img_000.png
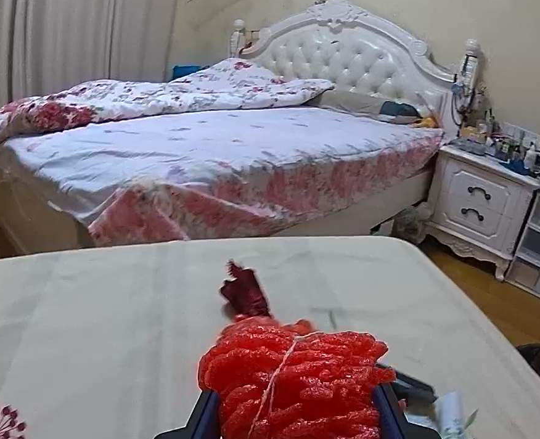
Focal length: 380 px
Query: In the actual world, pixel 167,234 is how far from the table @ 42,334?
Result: 0.33 metres or so.
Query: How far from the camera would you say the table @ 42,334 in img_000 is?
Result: Roughly 0.27 metres.
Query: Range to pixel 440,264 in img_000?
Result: Around 1.75 metres.
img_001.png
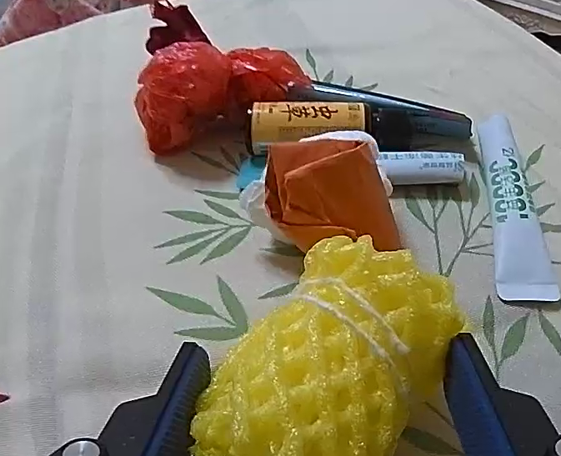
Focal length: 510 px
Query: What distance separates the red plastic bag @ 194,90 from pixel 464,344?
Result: I get 0.15 metres.
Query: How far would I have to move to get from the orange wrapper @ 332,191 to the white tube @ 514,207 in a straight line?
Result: It comes to 0.08 metres.
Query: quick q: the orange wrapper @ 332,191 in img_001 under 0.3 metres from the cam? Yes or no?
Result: Yes
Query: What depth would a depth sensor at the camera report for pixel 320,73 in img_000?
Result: That's 2.45 metres.
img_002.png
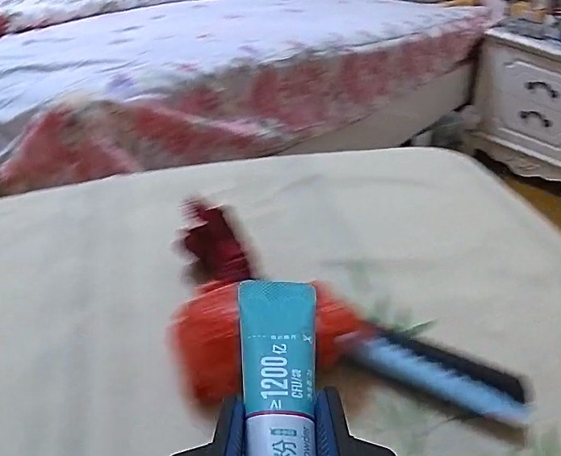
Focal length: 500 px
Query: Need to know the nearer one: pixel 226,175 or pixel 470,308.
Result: Looks like pixel 470,308.
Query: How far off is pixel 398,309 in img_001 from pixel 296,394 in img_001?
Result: About 0.03 metres apart.
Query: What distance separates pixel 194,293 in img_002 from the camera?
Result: The camera is 0.26 metres from pixel 194,293 in img_002.
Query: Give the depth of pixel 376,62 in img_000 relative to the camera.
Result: That's 2.20 metres.
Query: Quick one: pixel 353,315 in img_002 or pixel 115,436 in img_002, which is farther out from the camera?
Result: It would be pixel 353,315 in img_002.
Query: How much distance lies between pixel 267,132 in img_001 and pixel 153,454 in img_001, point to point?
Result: 0.16 metres or so.
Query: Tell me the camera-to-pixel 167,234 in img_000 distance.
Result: Depth: 0.58 metres.
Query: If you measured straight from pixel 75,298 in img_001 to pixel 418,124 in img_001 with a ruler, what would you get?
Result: Close to 0.16 metres.
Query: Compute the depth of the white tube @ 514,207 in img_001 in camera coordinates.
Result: Somewhere near 0.18 metres.
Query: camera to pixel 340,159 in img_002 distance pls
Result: Roughly 0.39 metres.
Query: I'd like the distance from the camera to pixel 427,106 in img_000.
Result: 2.04 metres, roughly.
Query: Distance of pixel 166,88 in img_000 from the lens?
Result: I'd estimate 1.98 metres.
